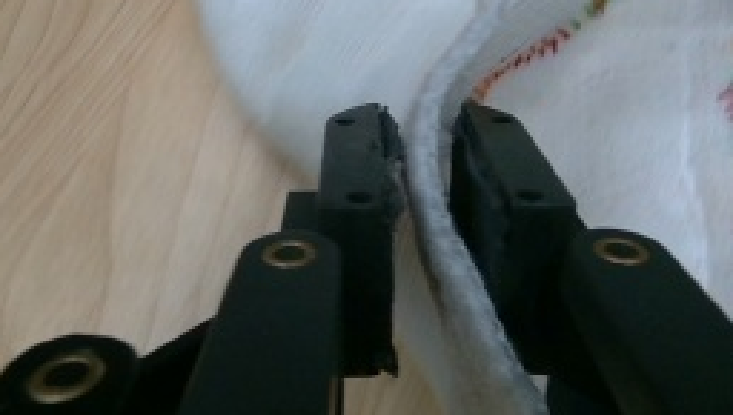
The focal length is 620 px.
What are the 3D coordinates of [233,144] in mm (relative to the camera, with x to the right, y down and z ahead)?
(-31, -15, 144)

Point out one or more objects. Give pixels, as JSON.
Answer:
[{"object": "white cloth", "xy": [568, 4]}]

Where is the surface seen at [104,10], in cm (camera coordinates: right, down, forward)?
(-6.8, -5.2, 16.0)

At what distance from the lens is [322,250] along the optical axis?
76mm

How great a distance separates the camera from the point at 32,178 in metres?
0.15

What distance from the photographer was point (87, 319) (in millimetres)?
136

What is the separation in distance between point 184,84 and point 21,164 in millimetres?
43

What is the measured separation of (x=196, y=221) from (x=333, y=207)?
0.221 ft

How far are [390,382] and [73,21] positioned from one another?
122 millimetres

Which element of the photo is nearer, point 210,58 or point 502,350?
point 502,350

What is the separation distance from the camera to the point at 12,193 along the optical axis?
14.7 centimetres

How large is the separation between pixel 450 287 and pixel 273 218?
5.7 cm

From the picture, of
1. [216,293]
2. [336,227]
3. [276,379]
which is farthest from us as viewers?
[216,293]

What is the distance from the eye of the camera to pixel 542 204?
8.0 cm

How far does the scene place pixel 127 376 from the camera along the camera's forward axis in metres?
0.06

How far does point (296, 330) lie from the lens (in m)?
0.06

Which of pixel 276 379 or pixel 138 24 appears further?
pixel 138 24

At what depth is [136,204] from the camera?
0.467ft
